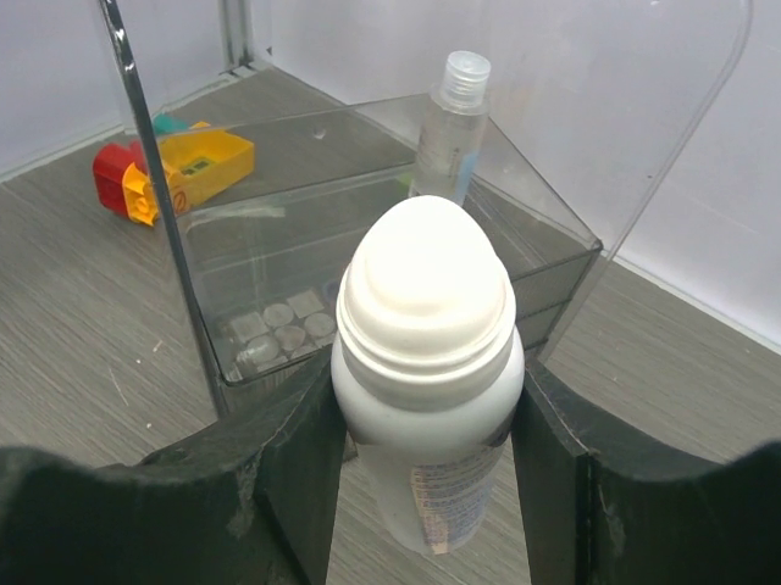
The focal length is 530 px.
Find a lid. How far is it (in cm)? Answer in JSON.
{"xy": [425, 297], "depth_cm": 9.4}
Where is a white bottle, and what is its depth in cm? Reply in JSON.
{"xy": [428, 356], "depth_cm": 9.6}
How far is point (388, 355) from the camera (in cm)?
9.7
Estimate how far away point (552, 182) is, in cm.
59.3
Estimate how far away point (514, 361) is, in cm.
11.3
